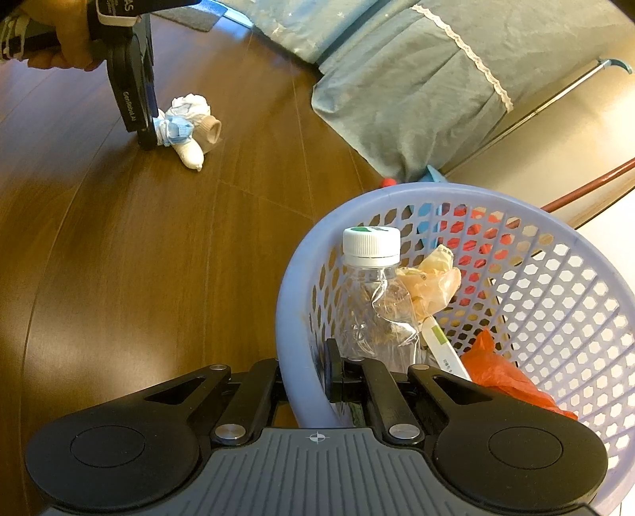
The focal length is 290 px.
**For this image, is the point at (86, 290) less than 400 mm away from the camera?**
yes

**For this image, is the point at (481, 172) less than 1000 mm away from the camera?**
yes

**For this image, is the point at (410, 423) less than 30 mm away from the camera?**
no

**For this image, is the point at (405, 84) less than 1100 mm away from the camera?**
yes

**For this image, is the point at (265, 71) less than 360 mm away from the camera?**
no

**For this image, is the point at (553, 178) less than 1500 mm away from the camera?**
yes

